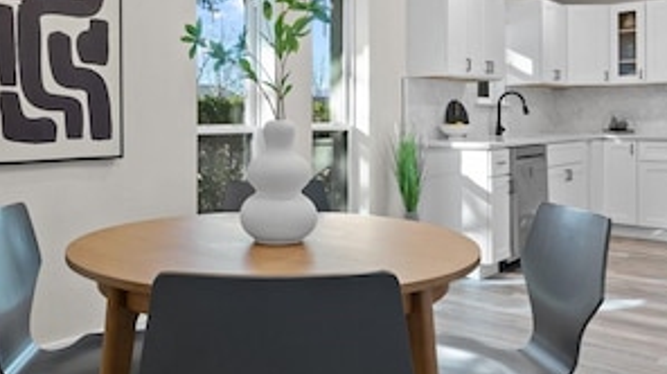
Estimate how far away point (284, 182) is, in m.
1.801
